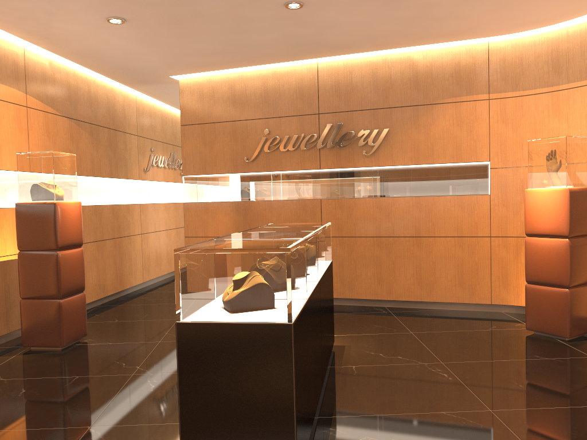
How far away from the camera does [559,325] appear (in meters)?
4.98

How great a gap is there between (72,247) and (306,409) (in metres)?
3.47

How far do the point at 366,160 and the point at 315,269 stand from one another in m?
3.41

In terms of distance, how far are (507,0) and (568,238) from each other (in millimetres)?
2360

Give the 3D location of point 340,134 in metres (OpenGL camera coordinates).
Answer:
(0.63, 1.13, -6.76)

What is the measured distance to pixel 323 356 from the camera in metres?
3.90

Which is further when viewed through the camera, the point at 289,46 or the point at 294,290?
the point at 289,46

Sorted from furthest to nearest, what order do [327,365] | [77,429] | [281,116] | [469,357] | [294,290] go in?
[281,116], [469,357], [327,365], [77,429], [294,290]

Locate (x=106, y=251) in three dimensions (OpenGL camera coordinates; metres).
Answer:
(-2.76, -0.46, -7.51)

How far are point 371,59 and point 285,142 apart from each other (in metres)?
1.56

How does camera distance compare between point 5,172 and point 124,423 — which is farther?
point 5,172

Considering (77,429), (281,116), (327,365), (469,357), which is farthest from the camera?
(281,116)

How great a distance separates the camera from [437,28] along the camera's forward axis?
18.5 ft

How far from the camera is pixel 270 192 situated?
714cm

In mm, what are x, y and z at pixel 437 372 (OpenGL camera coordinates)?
(1182, -1258, -4185)

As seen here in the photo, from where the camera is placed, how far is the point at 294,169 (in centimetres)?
700

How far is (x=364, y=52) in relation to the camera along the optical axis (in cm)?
661

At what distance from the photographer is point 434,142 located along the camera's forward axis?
251 inches

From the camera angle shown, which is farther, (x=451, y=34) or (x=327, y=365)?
(x=451, y=34)

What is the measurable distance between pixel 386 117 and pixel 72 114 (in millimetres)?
4117

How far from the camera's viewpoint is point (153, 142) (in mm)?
9220

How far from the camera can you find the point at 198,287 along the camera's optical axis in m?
2.57

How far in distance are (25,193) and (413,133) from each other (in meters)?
4.50
